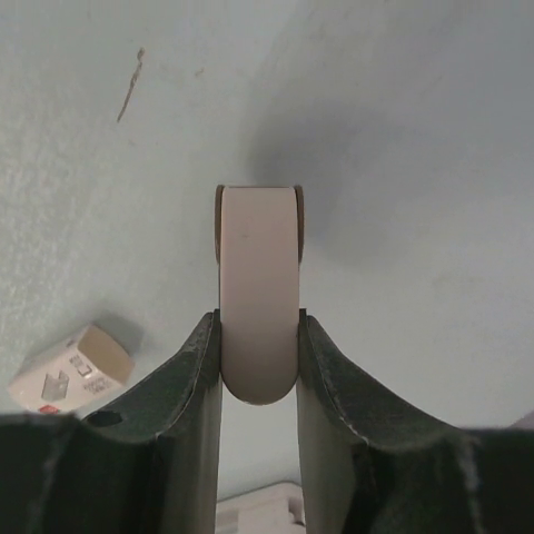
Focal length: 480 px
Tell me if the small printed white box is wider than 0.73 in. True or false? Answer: true
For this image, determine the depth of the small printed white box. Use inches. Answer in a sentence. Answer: The distance from the camera to the small printed white box comes out to 8.4 in.
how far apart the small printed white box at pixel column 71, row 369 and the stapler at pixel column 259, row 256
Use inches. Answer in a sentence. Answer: The small printed white box and the stapler sit about 5.0 in from each other.
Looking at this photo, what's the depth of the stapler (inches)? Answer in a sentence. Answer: The distance between the lens and the stapler is 5.3 in.
